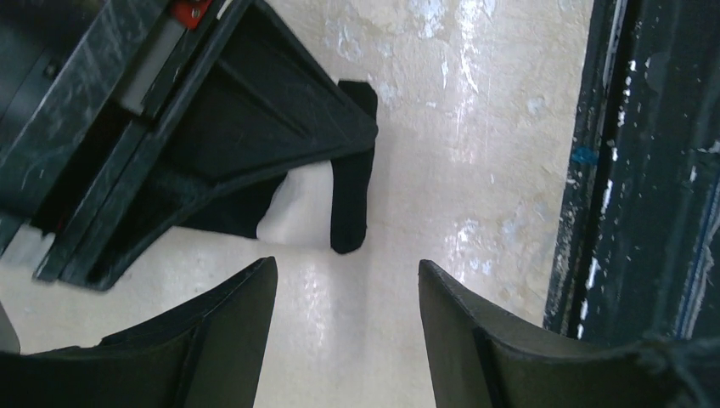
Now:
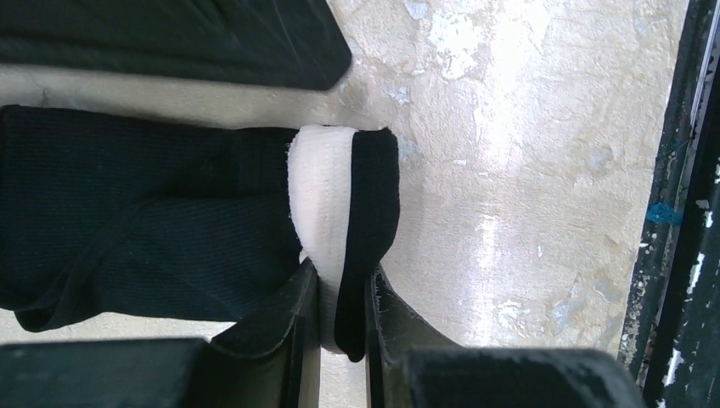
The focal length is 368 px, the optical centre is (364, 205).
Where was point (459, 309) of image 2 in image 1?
[430, 226]
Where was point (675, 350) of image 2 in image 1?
[593, 258]
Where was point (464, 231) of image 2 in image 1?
[433, 161]
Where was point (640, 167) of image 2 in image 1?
[565, 113]
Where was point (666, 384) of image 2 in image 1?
[588, 287]
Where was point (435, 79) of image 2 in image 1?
[412, 38]
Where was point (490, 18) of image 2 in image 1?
out of view
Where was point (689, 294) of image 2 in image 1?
[602, 214]
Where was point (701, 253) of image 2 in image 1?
[610, 180]
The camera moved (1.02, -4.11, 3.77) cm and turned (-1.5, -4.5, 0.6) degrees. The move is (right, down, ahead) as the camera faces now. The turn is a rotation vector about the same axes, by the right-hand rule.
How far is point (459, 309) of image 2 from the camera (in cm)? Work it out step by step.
Same point in image 1: (430, 226)
Lens distortion: small
Without the rotation = (430, 226) rotated by (1.5, 4.5, -0.6) degrees = (460, 216)
Disparity in y = 216 - 309 = -93 px
Pixels from centre = 216 - 205 = 11 px
Depth = (focal length × move down - pixels from centre × move ahead) / disparity = (368 × (-4.11) - 11 × 3.77) / (-93) = (-1512.48 - 41.47) / (-93) = -1553.95 / (-93) = 16.7 cm
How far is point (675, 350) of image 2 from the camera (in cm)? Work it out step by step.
Same point in image 1: (593, 258)
Lens distortion: small
Without the rotation = (593, 258) rotated by (1.5, 4.5, -0.6) degrees = (635, 248)
Disparity in y = 248 - 350 = -102 px
Pixels from centre = 248 - 205 = 43 px
Depth = (focal length × move down - pixels from centre × move ahead) / disparity = (368 × (-4.11) - 43 × 3.77) / (-102) = (-1512.48 - 162.11) / (-102) = -1674.59 / (-102) = 16.4 cm
